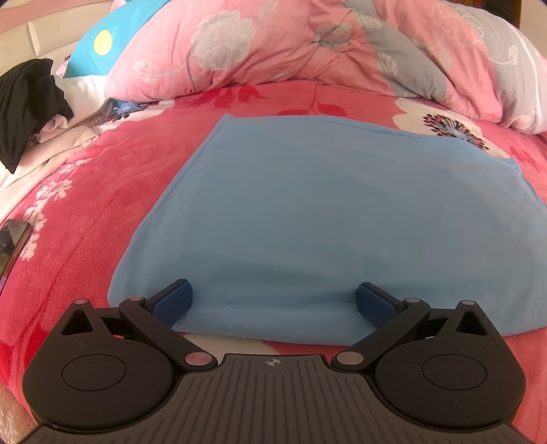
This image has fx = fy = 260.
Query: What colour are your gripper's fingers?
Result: Black
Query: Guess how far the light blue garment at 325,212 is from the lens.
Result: ~183 mm.
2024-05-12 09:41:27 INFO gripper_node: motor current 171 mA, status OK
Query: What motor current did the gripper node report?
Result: 171 mA
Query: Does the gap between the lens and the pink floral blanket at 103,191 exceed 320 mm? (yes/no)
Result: No.
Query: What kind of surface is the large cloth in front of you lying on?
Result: A bed with a floral cover
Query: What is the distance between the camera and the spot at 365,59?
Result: ~369 mm.
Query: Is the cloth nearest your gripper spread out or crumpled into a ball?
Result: It is spread out mostly flat, with some creases along its near edge.
